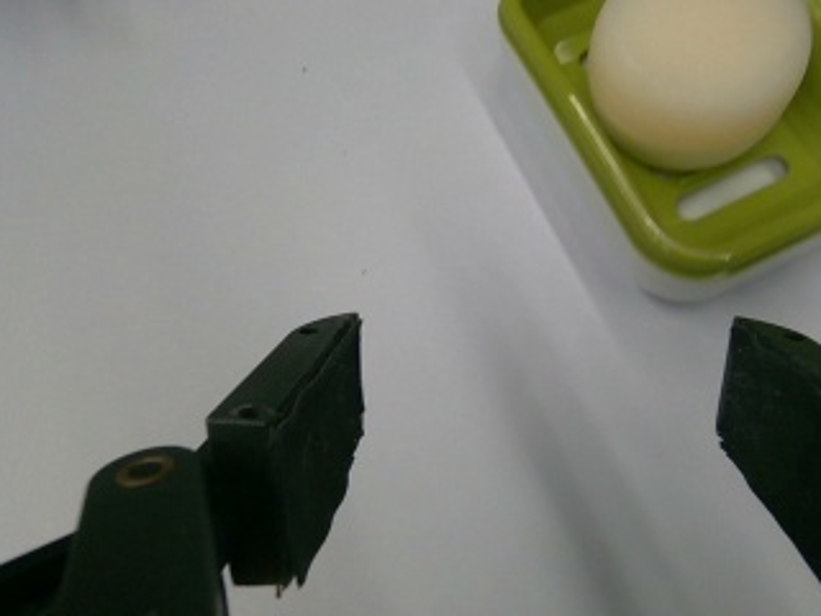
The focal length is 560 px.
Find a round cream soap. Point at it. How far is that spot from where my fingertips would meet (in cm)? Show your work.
Where the fingertips would meet: at (530, 340), depth: about 11.2 cm
Round cream soap: at (696, 62), depth: about 16.1 cm
Ahead = object depth - fingertip depth = 16.1 - 11.2 = 4.9 cm
Right of the fingertips: about 5.2 cm
Down from the fingertips: about -7.8 cm
Distance = sqrt(ahead^2 + right^2 + down^2) = sqrt(4.9^2 + 5.2^2 + (-7.8)^2) = 10.6 cm
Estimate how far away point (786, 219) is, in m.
0.155
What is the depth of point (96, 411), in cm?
19.3
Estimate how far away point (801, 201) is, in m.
0.183
